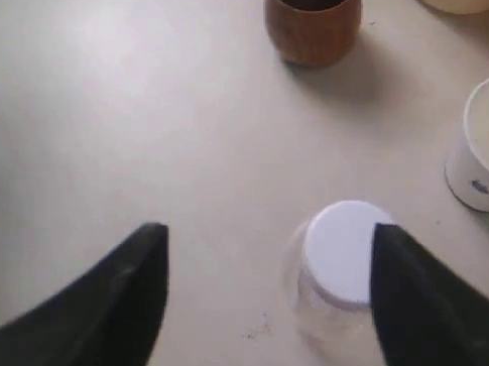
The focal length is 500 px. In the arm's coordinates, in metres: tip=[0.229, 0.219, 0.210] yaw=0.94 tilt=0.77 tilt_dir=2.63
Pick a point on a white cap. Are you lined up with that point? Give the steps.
White cap: pixel (342, 253)
Spot straight below the gripper: (307, 311)
Error right in the image ≈ 0.019 m
Error up in the image ≈ 0.013 m
Image right, in the arm's axes = (cos(yaw), sin(yaw)) = (cos(0.94), sin(0.94)) = (0.590, 0.808)
Image up, in the arm's axes = (-sin(yaw), cos(yaw)) = (-0.808, 0.590)
Move = error right · image right + error up · image up = 0.019 · (0.590, 0.808) + 0.013 · (-0.808, 0.590) = (0.001, 0.023) m
Goal = tip + move = (0.229, 0.219) + (0.001, 0.023) = (0.230, 0.242) m
Distance to move = √(0.001² + 0.023²) = 0.023 m
Lined up (within 0.02 m)? 0.023 ≥ 0.02, so no
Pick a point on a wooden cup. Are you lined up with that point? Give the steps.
Wooden cup: pixel (314, 2)
Spot straight below the gripper: (307, 311)
Error right in the image ≈ 0.011 m
Error up in the image ≈ 0.232 m
Image right, in the arm's axes = (cos(yaw), sin(yaw)) = (cos(0.94), sin(0.94)) = (0.590, 0.808)
Image up, in the arm's axes = (-sin(yaw), cos(yaw)) = (-0.808, 0.590)
Move = error right · image right + error up · image up = 0.011 · (0.590, 0.808) + 0.232 · (-0.808, 0.590) = (-0.181, 0.146) m
Goal = tip + move = (0.229, 0.219) + (-0.181, 0.146) = (0.048, 0.365) m
Distance to move = √((-0.181)² + 0.146²) = 0.233 m
Lined up (within 0.02 m)? 0.233 ≥ 0.02, so no
